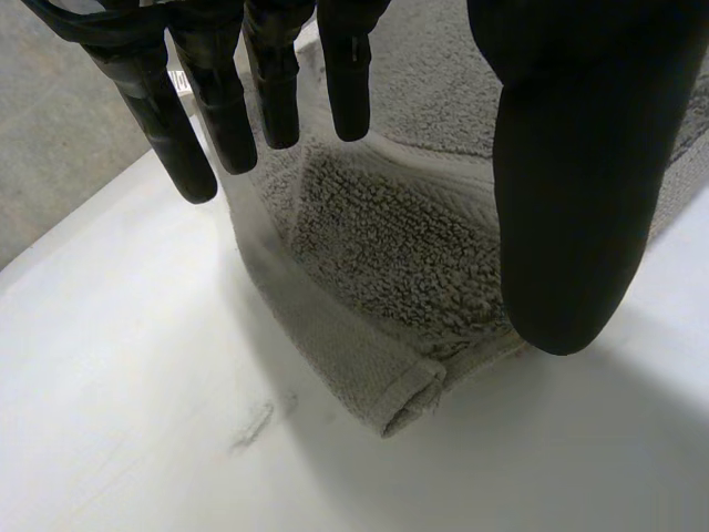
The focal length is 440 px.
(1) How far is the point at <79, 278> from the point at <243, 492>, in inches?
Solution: That's roughly 11.8in.
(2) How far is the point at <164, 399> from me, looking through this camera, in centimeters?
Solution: Roughly 17.3cm.
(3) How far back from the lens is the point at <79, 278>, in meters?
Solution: 0.347m, roughly.
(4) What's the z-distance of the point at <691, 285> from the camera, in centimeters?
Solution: Estimated at 10.5cm.
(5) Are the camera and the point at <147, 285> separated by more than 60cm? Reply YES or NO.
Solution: NO.
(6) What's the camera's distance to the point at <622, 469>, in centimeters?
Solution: I'd estimate 8.7cm.
